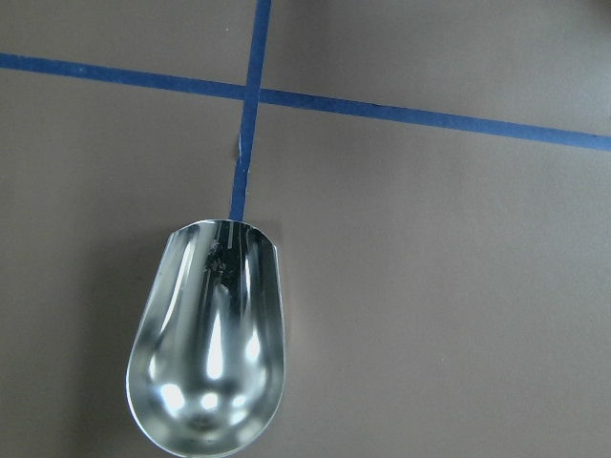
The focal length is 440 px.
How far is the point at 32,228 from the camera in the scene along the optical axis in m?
0.307

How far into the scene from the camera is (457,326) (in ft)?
1.054

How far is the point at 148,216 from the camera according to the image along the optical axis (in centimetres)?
30.9

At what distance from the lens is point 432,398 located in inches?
12.68

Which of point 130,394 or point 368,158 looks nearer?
point 130,394

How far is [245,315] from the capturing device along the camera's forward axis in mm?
294

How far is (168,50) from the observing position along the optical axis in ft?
1.004

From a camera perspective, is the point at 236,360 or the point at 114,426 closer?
the point at 236,360

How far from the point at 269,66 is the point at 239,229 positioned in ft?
0.382

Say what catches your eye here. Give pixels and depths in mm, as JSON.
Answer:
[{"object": "empty metal scoop", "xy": [209, 343], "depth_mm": 288}]

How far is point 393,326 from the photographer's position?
1.048 feet

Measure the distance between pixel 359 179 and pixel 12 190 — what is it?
0.793 ft

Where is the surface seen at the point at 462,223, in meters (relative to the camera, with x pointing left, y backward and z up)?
(-0.112, -0.319, 0.003)

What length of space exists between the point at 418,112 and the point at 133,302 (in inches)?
9.57

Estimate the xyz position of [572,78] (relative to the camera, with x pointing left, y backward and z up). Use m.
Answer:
(-0.192, -0.319, 0.108)

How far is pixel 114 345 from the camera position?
31.1 cm

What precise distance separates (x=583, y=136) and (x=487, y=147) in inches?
2.85

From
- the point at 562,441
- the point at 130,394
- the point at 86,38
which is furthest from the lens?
the point at 562,441
